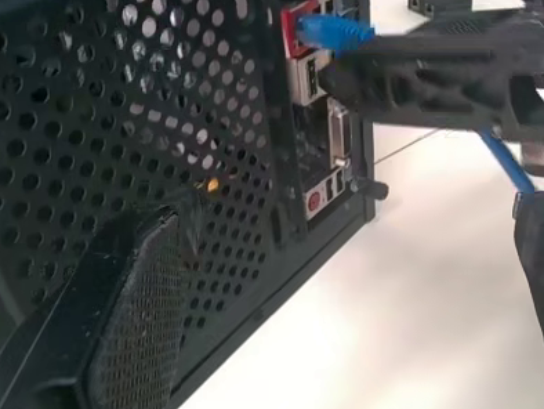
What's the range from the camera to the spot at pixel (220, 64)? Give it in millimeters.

About 188 millimetres.

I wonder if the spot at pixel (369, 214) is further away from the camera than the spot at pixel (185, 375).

Yes.

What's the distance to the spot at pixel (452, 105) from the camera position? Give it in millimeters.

About 160 millimetres.

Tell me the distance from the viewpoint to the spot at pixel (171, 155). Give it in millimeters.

About 186 millimetres.

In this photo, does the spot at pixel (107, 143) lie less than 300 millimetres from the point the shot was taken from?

Yes.

